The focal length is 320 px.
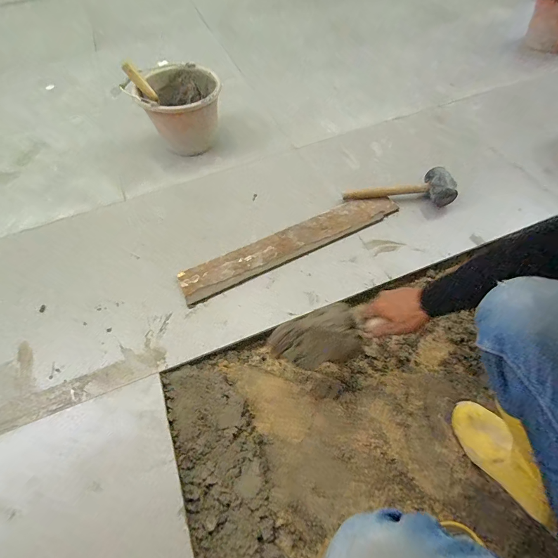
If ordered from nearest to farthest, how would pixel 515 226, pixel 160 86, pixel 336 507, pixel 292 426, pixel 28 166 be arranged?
pixel 336 507, pixel 292 426, pixel 515 226, pixel 160 86, pixel 28 166

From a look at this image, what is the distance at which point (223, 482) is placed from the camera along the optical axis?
1.982 ft

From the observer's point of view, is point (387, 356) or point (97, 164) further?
point (97, 164)

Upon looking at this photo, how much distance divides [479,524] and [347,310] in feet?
1.402

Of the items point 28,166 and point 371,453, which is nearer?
point 371,453

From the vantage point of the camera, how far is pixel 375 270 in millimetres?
825

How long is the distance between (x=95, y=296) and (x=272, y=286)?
45.4 cm

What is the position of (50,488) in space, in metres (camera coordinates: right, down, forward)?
(-0.429, 0.394, 0.599)

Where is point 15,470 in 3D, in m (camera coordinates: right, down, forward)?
(-0.504, 0.366, 0.609)

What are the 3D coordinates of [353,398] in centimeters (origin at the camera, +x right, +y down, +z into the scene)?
(16.0, 25.7, 68.9)

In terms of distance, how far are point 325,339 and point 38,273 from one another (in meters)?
0.792

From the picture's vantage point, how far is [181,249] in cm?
94.4

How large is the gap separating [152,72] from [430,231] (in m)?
1.012

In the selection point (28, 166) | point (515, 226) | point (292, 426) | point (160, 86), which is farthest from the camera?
point (28, 166)

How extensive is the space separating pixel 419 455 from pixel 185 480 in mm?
455

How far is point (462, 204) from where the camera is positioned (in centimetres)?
89.1

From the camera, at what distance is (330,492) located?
1.964 ft

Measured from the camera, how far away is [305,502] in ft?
1.942

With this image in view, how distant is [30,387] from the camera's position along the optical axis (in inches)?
27.78

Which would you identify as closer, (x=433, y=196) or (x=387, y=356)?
(x=387, y=356)

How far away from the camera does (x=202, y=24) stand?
170.4cm

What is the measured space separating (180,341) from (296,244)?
0.388m

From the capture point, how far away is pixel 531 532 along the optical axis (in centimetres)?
53.3
